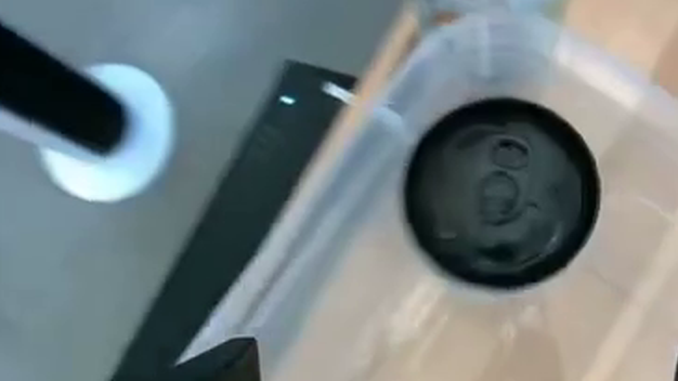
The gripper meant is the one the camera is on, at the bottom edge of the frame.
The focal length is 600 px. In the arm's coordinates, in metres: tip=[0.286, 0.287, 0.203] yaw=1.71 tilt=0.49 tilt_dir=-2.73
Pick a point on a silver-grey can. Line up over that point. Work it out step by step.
Silver-grey can: pixel (502, 192)
Going straight down, the gripper lands at: (471, 353)
Gap right in the picture ≈ 0.012 m
Gap up in the picture ≈ 0.049 m
Picture right, in the arm's axes = (cos(yaw), sin(yaw)) = (cos(1.71), sin(1.71)) = (-0.139, 0.990)
Picture up, in the arm's axes = (-sin(yaw), cos(yaw)) = (-0.990, -0.139)
Move = gap right × picture right + gap up × picture up = 0.012 × (-0.139, 0.990) + 0.049 × (-0.990, -0.139) = (-0.050, 0.005) m
Target = tip + move = (0.286, 0.287) + (-0.050, 0.005) = (0.236, 0.292) m
Length of the move = √((-0.050)² + 0.005²) = 0.050 m
Lined up to begin with (within 0.02 m)? 0.050 ≥ 0.02, so no
